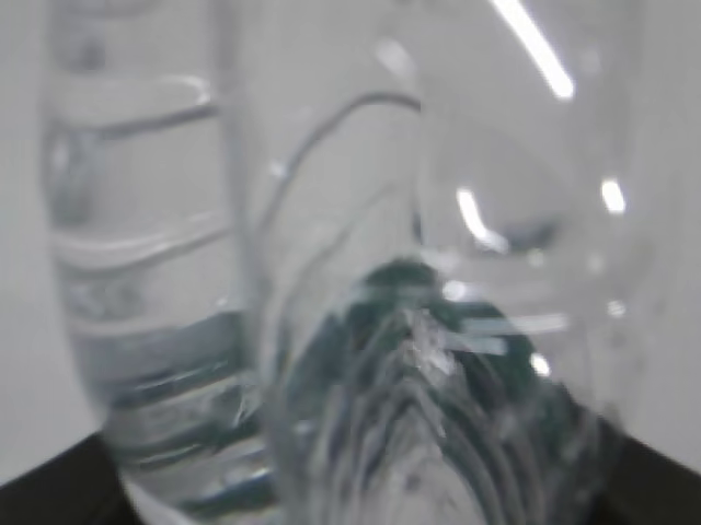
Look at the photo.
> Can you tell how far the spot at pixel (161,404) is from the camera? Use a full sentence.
The camera sees the spot at pixel (161,404) at a depth of 9.0cm.
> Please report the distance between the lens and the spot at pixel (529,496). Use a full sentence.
Seen from the camera, the spot at pixel (529,496) lies at a depth of 8.9cm.
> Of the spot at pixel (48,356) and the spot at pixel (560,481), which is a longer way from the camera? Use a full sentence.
Of the spot at pixel (48,356) and the spot at pixel (560,481), the camera is farther from the spot at pixel (48,356).
